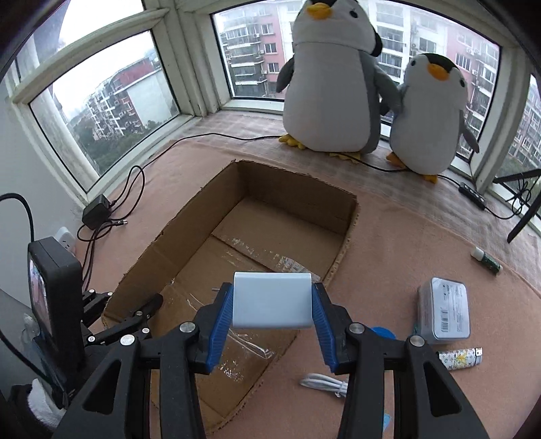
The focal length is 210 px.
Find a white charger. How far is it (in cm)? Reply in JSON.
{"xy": [267, 301], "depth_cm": 11.5}
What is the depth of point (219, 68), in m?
0.423
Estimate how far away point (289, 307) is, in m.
0.114
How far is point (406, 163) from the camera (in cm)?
28.9
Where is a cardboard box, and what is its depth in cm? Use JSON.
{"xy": [258, 217], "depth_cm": 27.3}
